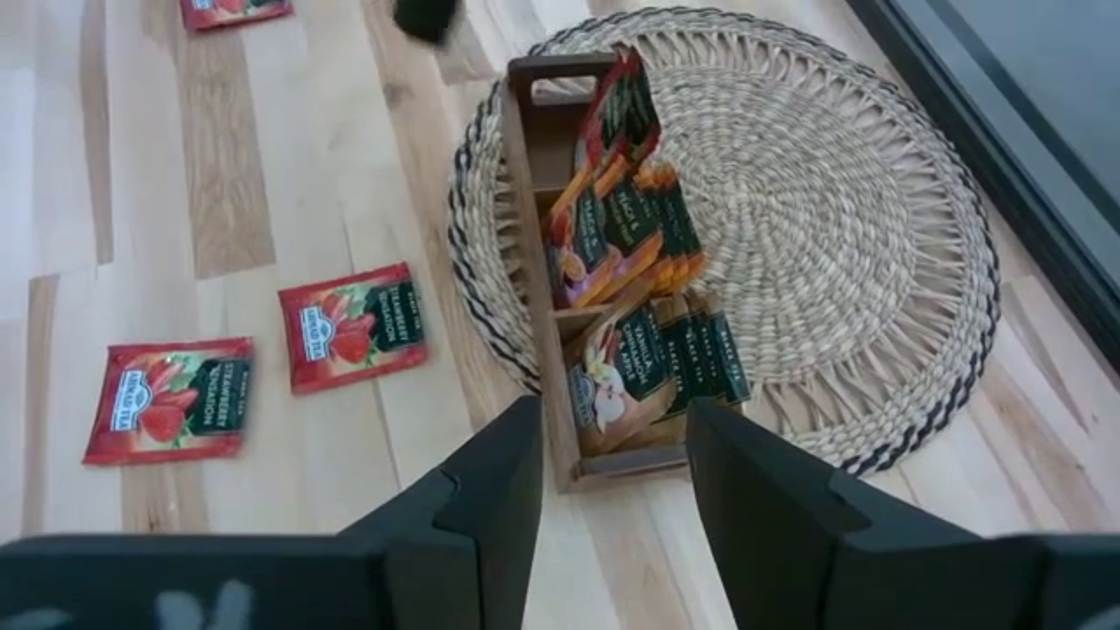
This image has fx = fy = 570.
For the red tea sachet at column 168, row 419, is its width over 5 centimeters? Reply YES or NO.
YES
Please tell me the depth of the wooden divided tray at column 543, row 119 as seen from the camera.
37 centimeters
depth of the red tea sachet at column 168, row 419
30 centimeters
